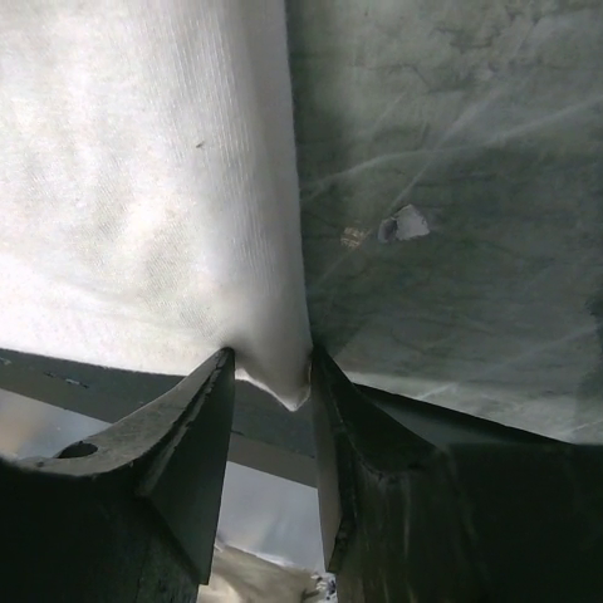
The left/right displacement of the cloth at <87, 197> relative to the tool tip is 0.03 m left.
